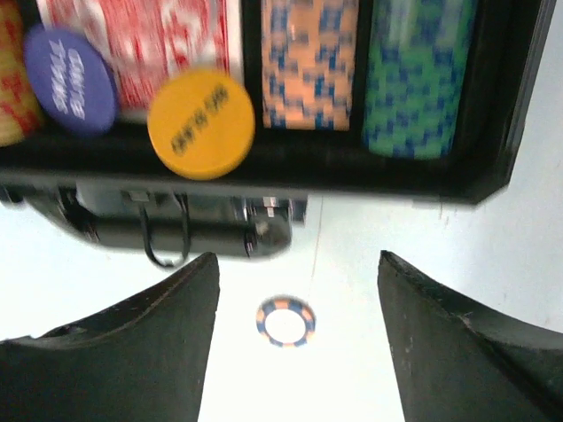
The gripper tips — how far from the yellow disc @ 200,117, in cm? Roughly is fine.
7 cm
